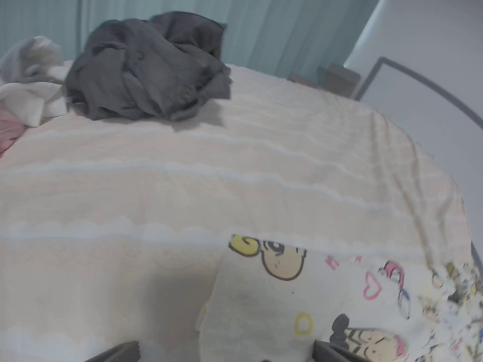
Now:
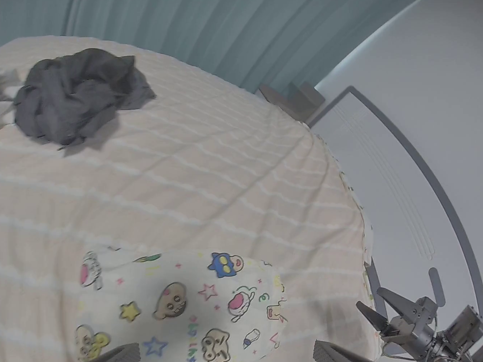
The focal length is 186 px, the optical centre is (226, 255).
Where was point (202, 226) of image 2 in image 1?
[380, 210]
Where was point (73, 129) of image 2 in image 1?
[193, 87]
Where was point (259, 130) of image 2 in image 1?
[332, 112]
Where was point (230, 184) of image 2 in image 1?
[362, 163]
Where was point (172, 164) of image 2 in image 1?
[309, 143]
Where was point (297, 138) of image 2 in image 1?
[369, 115]
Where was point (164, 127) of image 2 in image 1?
[266, 108]
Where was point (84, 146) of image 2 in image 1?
[197, 121]
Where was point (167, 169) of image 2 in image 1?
[310, 148]
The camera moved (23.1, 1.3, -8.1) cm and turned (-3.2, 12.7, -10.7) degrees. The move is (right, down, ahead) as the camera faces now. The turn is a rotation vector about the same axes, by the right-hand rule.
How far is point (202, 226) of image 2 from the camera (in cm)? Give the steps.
Same point in image 1: (380, 210)
Lens distortion: too large to triangulate
Depth ≈ 35.1 cm
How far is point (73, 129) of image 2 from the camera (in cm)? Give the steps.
Same point in image 1: (193, 87)
Lens distortion: too large to triangulate
Depth ≈ 22.9 cm
